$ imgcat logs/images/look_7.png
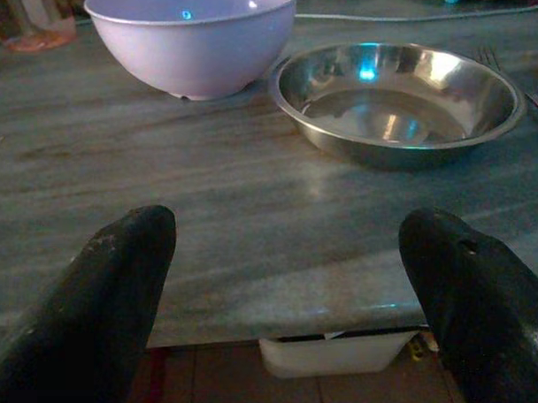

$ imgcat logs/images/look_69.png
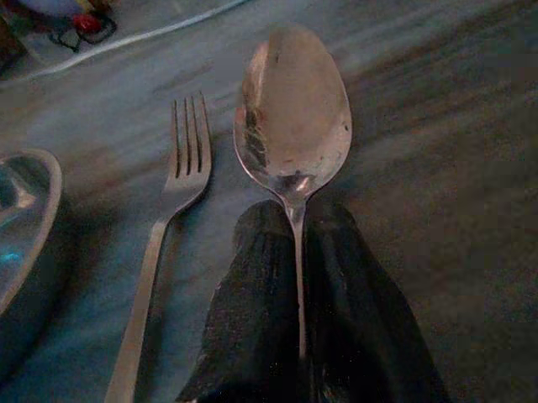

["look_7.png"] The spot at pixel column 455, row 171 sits 18.9cm from the camera.
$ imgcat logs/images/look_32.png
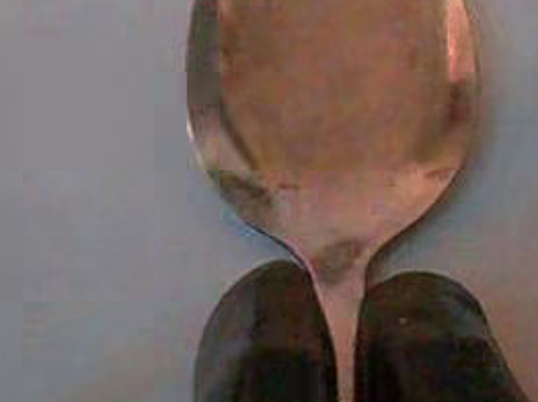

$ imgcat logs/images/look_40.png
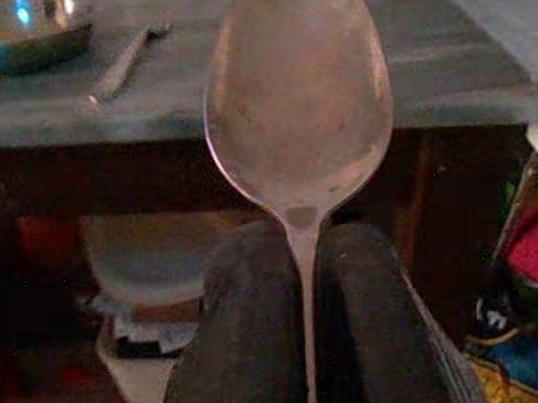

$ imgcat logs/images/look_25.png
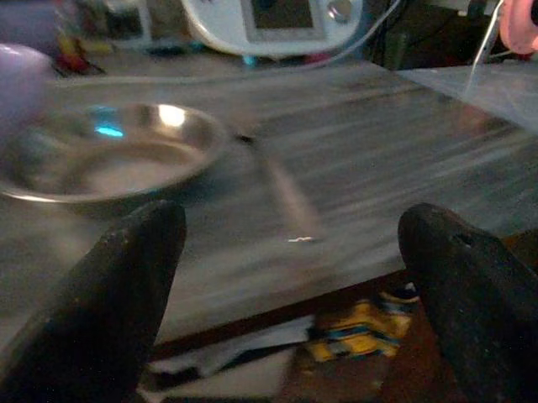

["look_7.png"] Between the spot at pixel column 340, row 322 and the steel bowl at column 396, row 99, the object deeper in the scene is the steel bowl at column 396, row 99.
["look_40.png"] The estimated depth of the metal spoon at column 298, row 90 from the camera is 12.0cm.
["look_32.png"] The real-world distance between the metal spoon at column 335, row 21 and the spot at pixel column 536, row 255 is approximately 4.3cm.
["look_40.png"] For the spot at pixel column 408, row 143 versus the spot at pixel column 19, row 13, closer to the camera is the spot at pixel column 408, row 143.
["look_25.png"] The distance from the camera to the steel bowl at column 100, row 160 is 24.3cm.
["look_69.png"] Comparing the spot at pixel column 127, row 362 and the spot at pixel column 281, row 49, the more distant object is the spot at pixel column 281, row 49.
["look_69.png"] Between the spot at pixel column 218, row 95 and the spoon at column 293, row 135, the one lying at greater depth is the spot at pixel column 218, row 95.
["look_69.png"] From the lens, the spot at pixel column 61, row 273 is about 12.5cm away.
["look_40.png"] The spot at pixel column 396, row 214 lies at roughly 41.0cm from the camera.
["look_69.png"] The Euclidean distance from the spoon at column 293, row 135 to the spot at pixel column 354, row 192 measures 3.0cm.
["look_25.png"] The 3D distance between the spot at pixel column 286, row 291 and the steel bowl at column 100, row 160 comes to 16.8cm.
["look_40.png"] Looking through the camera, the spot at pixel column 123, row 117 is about 35.9cm away.
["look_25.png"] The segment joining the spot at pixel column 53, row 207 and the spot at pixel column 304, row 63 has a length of 41.7cm.
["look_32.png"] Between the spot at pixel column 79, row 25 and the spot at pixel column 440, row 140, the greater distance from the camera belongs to the spot at pixel column 79, row 25.
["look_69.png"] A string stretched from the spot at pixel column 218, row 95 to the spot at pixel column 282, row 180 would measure 7.5cm.
